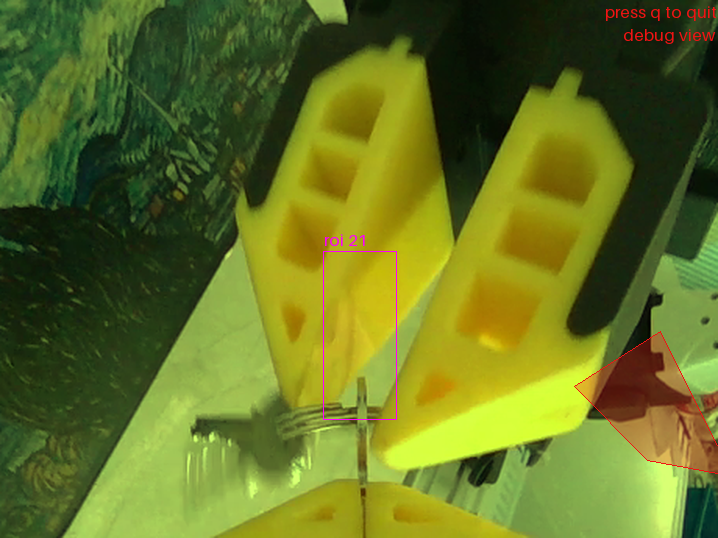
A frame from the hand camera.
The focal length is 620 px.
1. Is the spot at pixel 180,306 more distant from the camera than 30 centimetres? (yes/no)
no
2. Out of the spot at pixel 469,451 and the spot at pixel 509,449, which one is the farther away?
the spot at pixel 509,449
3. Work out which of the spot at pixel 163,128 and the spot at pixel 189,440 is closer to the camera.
the spot at pixel 163,128
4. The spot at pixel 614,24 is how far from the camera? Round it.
9 centimetres
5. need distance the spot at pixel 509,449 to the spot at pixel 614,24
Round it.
49 centimetres
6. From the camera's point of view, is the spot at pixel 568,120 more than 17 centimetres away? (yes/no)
no
